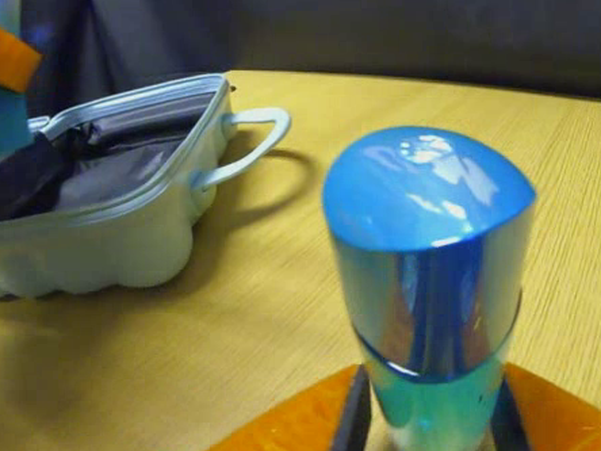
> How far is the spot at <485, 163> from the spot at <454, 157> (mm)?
About 5 millimetres.
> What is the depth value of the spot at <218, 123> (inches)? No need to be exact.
About 16 inches.
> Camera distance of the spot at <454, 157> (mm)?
About 68 millimetres.
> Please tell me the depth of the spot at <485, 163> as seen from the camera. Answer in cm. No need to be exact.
About 7 centimetres.
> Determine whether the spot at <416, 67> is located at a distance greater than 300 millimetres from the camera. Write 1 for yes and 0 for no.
1
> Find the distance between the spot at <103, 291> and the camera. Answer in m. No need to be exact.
About 0.32 metres.
